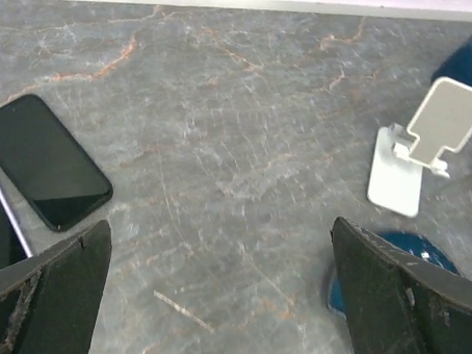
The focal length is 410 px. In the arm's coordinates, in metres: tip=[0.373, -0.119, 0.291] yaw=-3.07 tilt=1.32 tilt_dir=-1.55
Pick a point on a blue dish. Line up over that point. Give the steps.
Blue dish: pixel (415, 245)
Where the gripper would land: (170, 316)
Gap right in the image ≈ 0.259 m
Gap up in the image ≈ 0.075 m
Image right, in the arm's axes = (cos(yaw), sin(yaw)) = (cos(-3.07), sin(-3.07)) = (-0.997, -0.072)
Image up, in the arm's axes = (-sin(yaw), cos(yaw)) = (0.072, -0.997)
Move = gap right · image right + gap up · image up = 0.259 · (-0.997, -0.072) + 0.075 · (0.072, -0.997) = (-0.253, -0.093) m
Goal = tip + move = (0.373, -0.119) + (-0.253, -0.093) = (0.120, -0.212) m
Length of the move = √((-0.253)² + (-0.093)²) = 0.270 m
Lined up before moving (within 0.02 m)? 0.270 ≥ 0.02, so no
